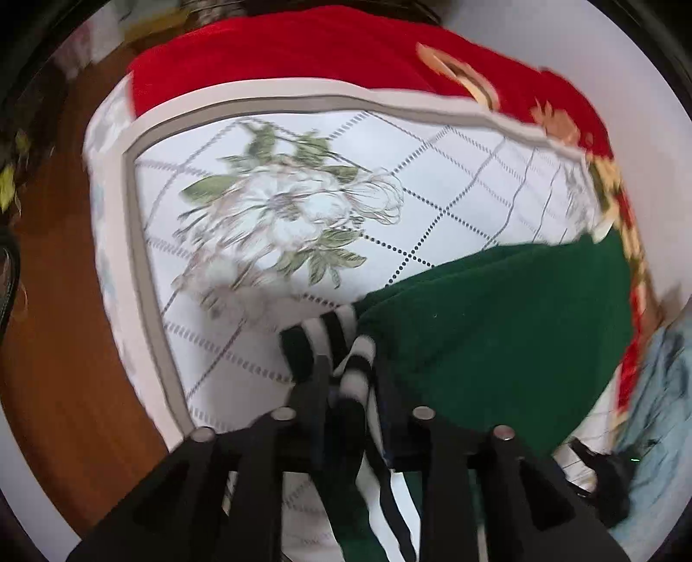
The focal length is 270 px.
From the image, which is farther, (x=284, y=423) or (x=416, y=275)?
(x=416, y=275)

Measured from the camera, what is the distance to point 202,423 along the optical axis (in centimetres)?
14.4

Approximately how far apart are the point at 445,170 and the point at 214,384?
0.25 m

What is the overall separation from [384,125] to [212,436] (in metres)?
0.24

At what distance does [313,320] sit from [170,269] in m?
0.10

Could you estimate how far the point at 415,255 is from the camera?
0.634 feet

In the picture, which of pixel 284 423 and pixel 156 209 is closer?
pixel 284 423

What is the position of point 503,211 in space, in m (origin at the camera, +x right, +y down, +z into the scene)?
(0.163, -0.087, 0.232)

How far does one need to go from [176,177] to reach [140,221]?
0.132ft

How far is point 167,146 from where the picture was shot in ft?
0.47

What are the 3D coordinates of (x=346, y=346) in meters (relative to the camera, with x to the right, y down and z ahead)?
(0.000, 0.030, 0.153)

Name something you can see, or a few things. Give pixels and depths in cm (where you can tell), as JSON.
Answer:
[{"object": "white quilted bedspread", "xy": [433, 208], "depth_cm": 20.3}, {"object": "dark green garment", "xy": [498, 329]}, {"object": "red blanket", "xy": [302, 61]}, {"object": "pale blue cloth", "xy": [662, 389]}]

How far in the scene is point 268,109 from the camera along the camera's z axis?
0.17 metres

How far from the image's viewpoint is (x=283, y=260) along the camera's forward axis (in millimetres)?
165

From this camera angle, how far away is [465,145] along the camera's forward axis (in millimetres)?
226

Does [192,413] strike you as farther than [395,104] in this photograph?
No

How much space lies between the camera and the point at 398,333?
153 mm

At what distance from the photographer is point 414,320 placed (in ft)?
0.51
